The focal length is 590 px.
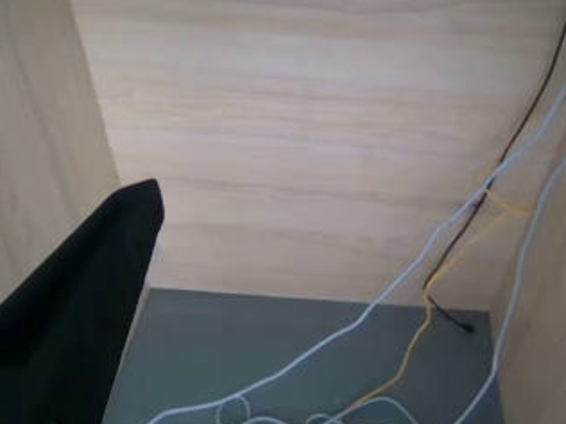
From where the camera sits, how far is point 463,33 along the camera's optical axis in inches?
31.97

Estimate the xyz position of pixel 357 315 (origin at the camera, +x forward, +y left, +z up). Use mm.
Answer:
(1221, -156, -215)

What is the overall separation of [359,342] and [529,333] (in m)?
0.340

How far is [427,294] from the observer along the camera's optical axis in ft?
3.931

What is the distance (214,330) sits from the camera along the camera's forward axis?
122.5 centimetres

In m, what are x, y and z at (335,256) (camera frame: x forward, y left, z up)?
(1.160, -0.106, -0.089)

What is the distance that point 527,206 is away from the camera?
3.295ft

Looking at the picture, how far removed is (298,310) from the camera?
124.1cm

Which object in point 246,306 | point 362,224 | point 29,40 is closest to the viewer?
point 29,40

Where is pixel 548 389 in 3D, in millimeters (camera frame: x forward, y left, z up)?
(881, -410, -274)

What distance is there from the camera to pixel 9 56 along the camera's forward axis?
732 mm

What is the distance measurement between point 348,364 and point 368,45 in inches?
24.21

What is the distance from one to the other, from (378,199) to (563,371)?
40.7cm

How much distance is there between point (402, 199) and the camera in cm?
103.5

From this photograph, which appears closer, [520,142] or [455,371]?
[520,142]

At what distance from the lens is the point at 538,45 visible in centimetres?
80.5

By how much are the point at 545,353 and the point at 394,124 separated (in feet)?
1.411

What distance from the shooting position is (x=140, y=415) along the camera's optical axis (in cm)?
112.1

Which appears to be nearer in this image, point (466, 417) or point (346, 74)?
point (346, 74)

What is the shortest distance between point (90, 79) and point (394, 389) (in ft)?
2.463

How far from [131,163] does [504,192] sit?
24.95 inches

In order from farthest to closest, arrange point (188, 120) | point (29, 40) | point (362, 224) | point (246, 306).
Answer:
1. point (246, 306)
2. point (362, 224)
3. point (188, 120)
4. point (29, 40)

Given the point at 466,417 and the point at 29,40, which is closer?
the point at 29,40
